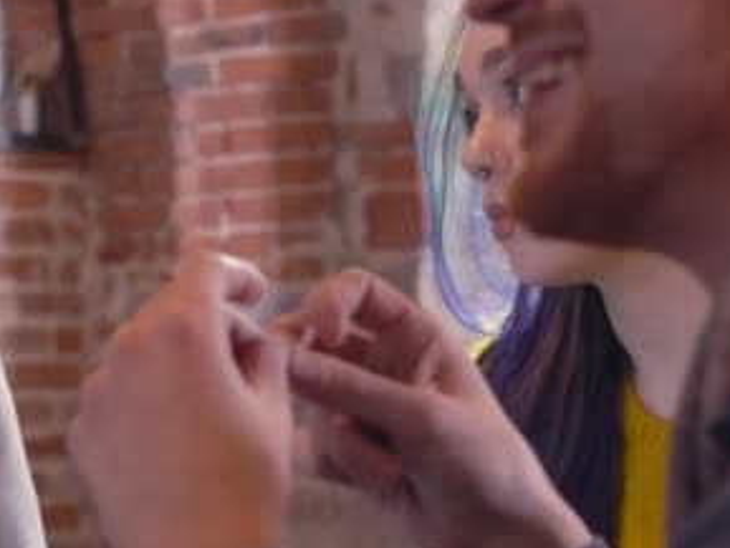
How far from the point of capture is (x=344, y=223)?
3.63 m

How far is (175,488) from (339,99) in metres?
2.88

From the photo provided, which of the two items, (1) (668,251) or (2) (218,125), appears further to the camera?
(2) (218,125)

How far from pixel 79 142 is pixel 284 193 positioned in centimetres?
70

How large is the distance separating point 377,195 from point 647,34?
110 inches

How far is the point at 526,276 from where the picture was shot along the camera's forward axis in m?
1.59

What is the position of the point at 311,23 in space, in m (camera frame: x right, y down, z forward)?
(-0.10, -0.48, 3.65)

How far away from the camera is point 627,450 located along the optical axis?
5.45 ft

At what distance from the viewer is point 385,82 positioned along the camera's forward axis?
140 inches

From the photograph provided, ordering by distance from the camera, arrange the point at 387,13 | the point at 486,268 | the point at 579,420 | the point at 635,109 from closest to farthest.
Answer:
1. the point at 635,109
2. the point at 579,420
3. the point at 486,268
4. the point at 387,13

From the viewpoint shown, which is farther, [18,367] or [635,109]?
[18,367]

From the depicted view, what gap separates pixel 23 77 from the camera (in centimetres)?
420

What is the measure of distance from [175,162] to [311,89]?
1.32 feet

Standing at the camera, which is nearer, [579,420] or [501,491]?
[501,491]

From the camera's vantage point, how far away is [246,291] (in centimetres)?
90

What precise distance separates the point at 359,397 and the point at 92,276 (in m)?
3.26

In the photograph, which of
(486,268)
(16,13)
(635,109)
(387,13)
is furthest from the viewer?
(16,13)

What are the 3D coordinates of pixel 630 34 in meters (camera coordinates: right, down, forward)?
(0.11, -0.10, 0.77)

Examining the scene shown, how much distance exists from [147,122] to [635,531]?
2.55m

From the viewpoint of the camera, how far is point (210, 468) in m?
0.79

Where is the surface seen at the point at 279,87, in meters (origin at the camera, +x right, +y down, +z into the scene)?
(-0.17, -0.36, 3.67)

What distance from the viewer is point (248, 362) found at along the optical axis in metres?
0.86

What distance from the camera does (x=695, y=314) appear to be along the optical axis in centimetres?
159
